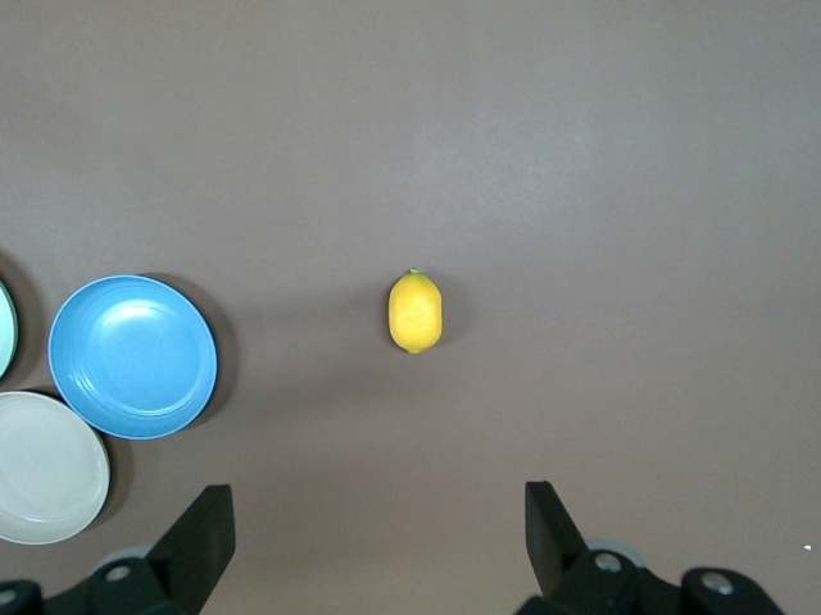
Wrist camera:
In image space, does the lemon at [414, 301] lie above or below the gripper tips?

above

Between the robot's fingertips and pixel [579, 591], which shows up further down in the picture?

pixel [579, 591]

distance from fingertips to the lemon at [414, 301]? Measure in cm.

~36cm

